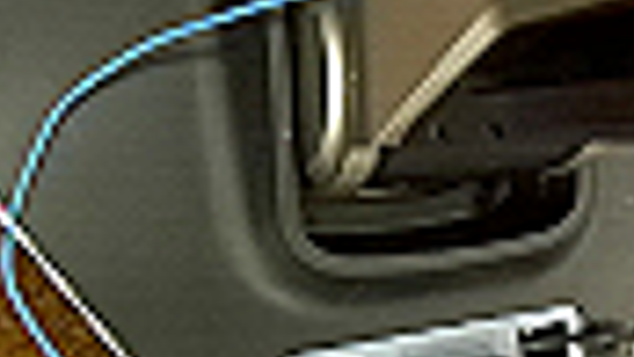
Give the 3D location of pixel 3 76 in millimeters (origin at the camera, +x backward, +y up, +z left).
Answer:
(-358, 53, 165)

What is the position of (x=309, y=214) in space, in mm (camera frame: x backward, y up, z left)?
(-439, -25, 5)

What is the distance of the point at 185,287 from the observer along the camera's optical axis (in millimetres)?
379

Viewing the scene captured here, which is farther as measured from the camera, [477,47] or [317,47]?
[317,47]

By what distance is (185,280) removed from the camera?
37.9 centimetres

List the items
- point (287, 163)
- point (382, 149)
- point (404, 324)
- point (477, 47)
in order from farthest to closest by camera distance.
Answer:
point (404, 324) → point (287, 163) → point (382, 149) → point (477, 47)

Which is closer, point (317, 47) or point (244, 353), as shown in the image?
point (317, 47)

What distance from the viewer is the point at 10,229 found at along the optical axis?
35.4 centimetres

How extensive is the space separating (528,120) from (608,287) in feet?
0.941

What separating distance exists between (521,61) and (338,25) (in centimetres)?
9.6

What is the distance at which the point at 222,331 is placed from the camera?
0.386m

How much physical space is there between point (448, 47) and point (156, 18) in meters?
0.185

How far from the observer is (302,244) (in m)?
0.374

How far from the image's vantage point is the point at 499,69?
27.3cm

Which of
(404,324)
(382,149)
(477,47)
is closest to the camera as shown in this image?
(477,47)

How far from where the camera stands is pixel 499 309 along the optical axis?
1.464 feet

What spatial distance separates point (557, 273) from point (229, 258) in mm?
235

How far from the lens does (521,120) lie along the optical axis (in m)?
0.246

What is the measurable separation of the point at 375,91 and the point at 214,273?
14.9 centimetres

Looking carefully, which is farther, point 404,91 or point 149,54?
point 149,54

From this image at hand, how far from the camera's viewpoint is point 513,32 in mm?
246

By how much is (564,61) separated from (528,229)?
193 mm

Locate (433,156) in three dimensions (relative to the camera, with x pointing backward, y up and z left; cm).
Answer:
(-32.2, 1.0, -5.7)
